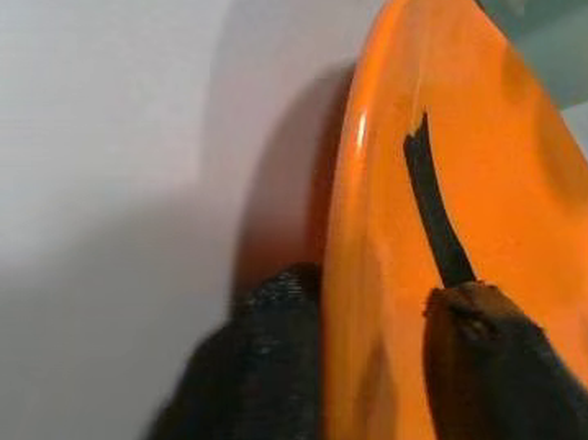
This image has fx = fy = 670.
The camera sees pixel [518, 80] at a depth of 20.5cm.
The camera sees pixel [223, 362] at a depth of 7.9cm.
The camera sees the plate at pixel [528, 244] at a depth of 20.7cm.
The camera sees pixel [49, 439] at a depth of 7.5cm.
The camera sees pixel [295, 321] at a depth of 8.7cm.
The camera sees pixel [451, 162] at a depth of 17.4cm.
